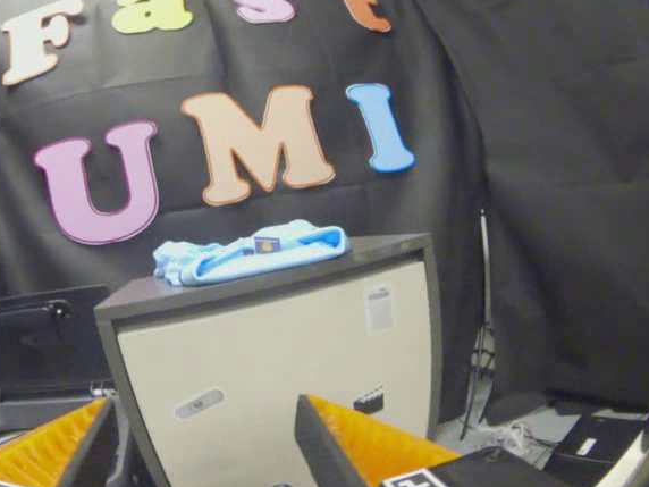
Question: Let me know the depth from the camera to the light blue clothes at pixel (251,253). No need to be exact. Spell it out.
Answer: Thirty-nine centimetres

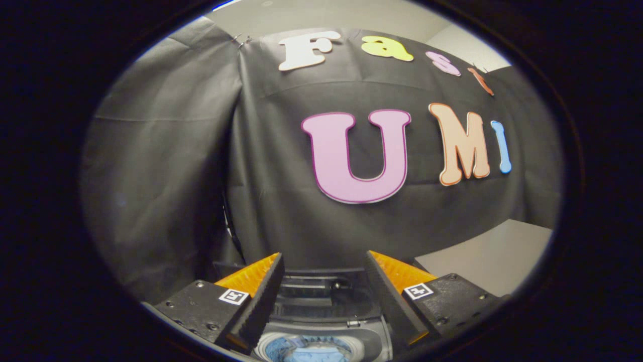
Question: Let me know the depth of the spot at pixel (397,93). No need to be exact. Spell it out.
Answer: Forty-one centimetres

